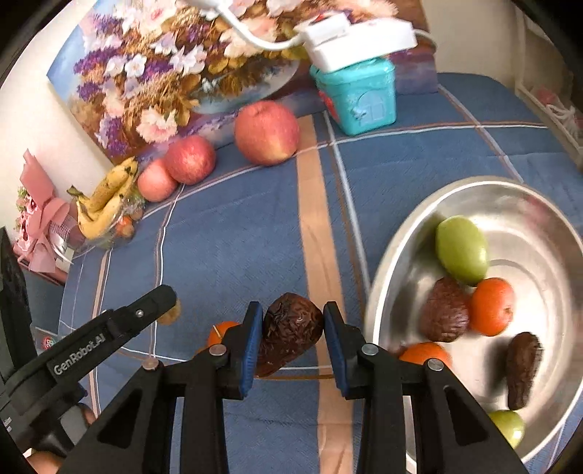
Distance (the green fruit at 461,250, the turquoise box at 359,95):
17.1 cm.
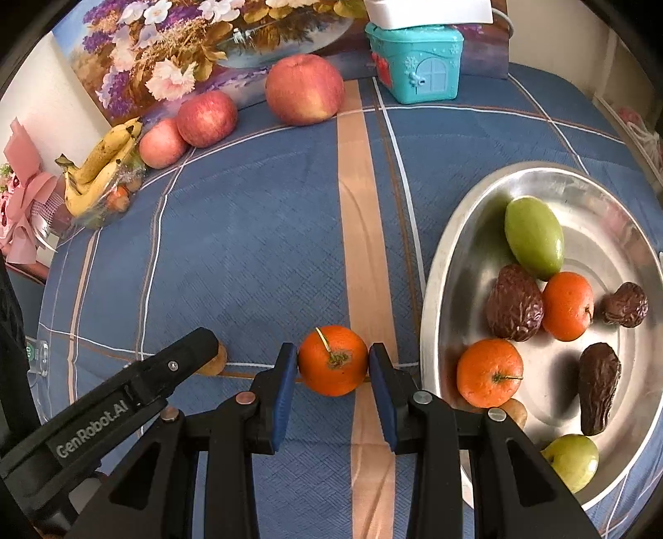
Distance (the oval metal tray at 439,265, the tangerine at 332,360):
6.5 cm.
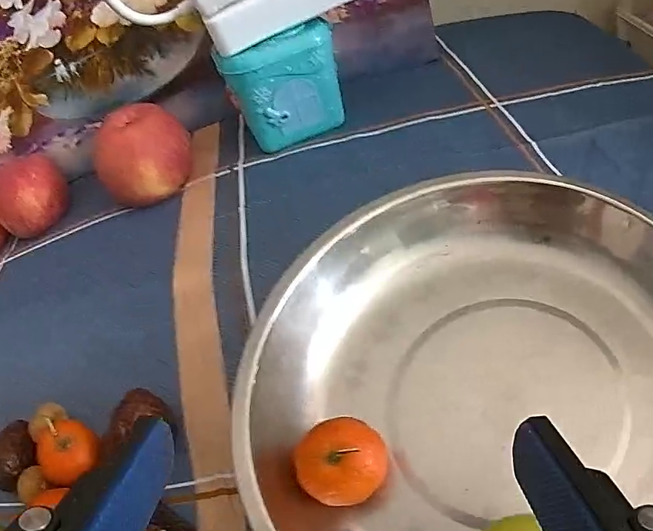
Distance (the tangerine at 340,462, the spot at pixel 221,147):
27.7 cm.
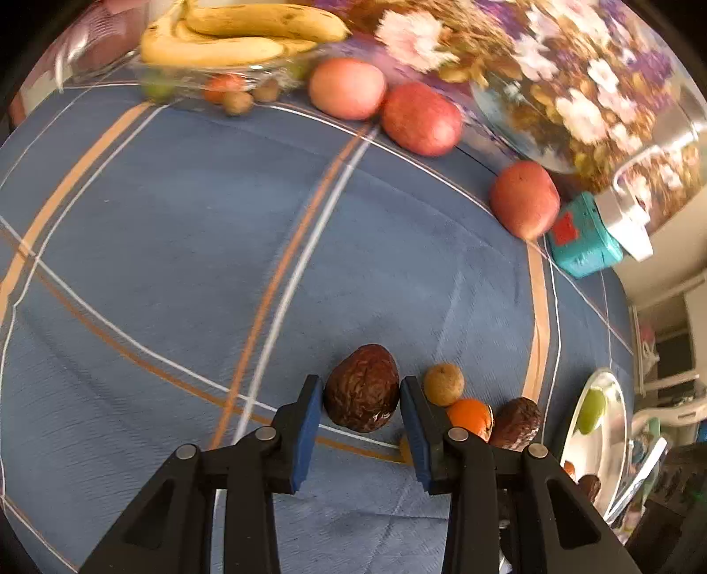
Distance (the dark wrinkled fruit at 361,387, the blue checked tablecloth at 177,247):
12.6 cm.
